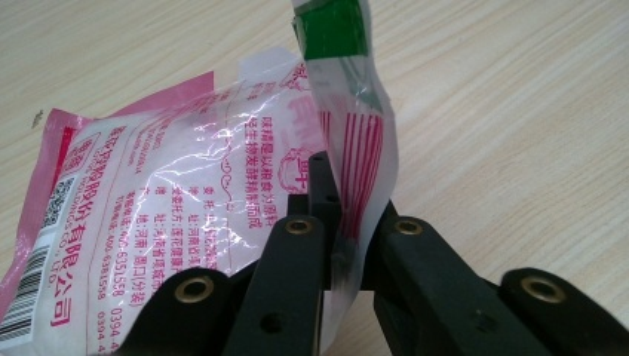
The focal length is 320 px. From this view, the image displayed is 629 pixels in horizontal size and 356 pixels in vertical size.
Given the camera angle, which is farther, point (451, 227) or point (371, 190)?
point (451, 227)

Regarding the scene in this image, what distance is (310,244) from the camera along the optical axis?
0.070 metres

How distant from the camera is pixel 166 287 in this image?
60 mm

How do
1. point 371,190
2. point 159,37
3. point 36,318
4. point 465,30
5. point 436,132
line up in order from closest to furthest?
point 371,190, point 36,318, point 436,132, point 465,30, point 159,37

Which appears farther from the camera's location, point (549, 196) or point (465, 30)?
point (465, 30)

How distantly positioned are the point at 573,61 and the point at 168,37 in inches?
9.91

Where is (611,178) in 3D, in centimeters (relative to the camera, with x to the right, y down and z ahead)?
(12.0, 0.0, 12.9)

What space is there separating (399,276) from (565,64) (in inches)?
6.47

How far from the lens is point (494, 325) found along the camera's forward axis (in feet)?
0.163

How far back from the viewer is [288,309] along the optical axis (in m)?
0.053

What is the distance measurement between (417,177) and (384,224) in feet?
0.242

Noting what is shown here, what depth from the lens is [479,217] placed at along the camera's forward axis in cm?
13.1

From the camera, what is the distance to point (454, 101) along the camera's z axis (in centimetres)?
16.2

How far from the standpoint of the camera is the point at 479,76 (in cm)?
16.6

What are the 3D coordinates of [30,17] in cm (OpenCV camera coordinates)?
(-25.4, -14.4, 28.7)

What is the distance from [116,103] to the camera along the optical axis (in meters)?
0.208

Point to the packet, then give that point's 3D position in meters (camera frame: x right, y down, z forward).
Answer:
(349, 184), at (0.009, 0.002, 0.084)

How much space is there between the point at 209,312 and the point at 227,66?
18.2 cm
